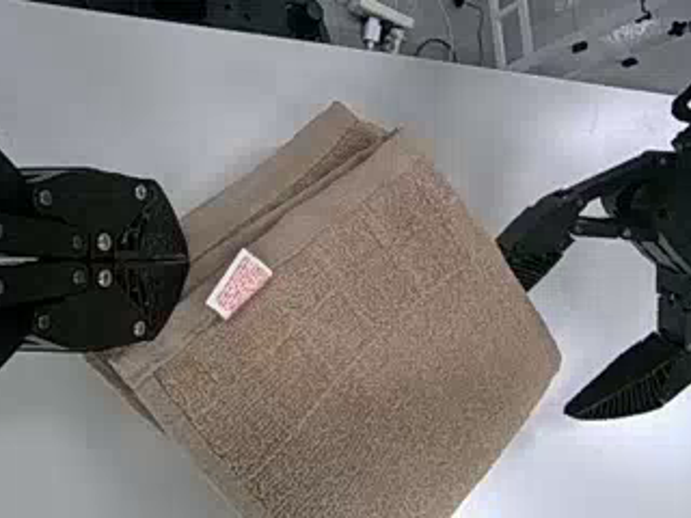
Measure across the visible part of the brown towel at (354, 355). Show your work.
Real size ≈ 19.3 cm
Endpoints: (204, 205), (479, 480)
Size in pixels = sqrt((479 - 204)^2 + (480 - 205)^2) = 389 px
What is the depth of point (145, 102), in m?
0.21
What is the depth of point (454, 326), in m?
0.23
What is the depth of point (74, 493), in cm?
18.3
